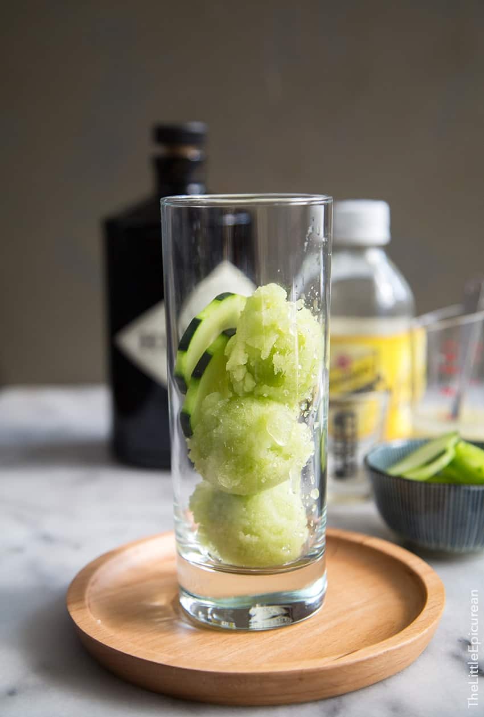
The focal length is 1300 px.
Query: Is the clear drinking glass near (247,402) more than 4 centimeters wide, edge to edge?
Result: Yes.
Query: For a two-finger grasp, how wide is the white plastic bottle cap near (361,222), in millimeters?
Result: About 30 millimeters.
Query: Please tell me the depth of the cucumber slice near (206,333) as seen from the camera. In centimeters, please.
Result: About 46.6 centimeters.
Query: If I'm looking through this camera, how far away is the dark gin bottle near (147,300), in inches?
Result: About 29.2 inches.
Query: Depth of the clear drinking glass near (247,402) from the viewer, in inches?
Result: About 18.2 inches.
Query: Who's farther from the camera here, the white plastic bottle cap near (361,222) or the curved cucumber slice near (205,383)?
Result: The white plastic bottle cap.
